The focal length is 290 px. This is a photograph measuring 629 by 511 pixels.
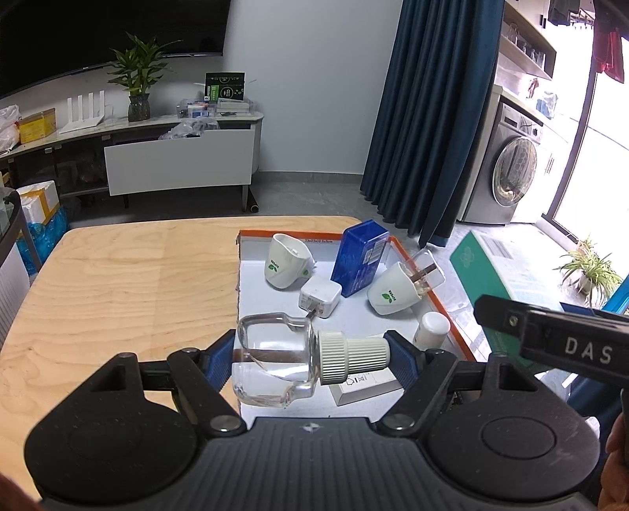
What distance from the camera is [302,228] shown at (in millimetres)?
518

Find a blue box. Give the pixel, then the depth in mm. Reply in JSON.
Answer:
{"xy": [359, 257], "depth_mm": 340}

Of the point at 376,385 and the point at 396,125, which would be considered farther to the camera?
the point at 396,125

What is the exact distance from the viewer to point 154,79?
94.2 centimetres

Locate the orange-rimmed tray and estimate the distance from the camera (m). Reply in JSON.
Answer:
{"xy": [351, 322], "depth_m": 0.346}

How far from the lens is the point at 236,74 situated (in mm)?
1150

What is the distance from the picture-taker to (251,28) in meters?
1.07

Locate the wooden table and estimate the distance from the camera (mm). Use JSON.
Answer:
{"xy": [117, 282], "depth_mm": 336}

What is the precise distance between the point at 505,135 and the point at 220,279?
178.5 centimetres

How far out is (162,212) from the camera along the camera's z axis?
1.25 meters

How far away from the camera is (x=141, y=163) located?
934 millimetres

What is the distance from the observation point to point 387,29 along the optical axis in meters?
1.20

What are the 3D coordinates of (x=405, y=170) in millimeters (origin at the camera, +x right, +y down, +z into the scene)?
(450, -480, 1323)

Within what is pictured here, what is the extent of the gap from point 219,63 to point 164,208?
0.78 meters

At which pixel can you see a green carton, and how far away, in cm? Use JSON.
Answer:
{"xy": [495, 258], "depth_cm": 15.9}

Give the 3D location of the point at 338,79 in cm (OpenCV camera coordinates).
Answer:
(13.7, -104.1, 136.7)

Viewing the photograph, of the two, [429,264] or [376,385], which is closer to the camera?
[376,385]

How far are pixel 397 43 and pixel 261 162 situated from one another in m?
1.04

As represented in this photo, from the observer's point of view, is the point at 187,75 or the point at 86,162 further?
the point at 187,75

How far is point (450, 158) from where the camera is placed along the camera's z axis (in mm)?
1054

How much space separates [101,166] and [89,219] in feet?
0.94

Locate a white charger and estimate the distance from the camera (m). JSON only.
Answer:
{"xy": [319, 296], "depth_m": 0.332}

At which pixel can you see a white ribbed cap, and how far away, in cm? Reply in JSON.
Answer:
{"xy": [334, 357], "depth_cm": 12.7}
